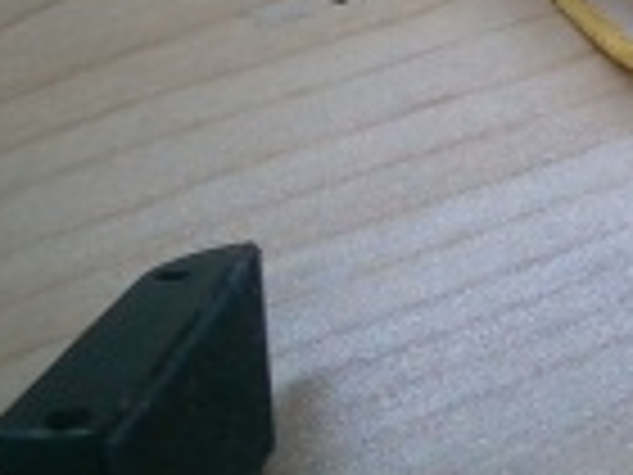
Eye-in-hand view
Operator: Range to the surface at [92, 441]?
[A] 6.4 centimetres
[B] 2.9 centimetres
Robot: A
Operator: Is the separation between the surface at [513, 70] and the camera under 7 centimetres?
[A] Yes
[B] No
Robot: B
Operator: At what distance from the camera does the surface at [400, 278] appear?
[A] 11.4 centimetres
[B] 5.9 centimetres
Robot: A
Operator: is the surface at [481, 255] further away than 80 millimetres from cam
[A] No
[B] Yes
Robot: B
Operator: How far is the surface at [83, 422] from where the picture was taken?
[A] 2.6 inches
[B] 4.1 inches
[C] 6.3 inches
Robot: A
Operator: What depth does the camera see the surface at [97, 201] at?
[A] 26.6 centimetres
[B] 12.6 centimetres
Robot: B
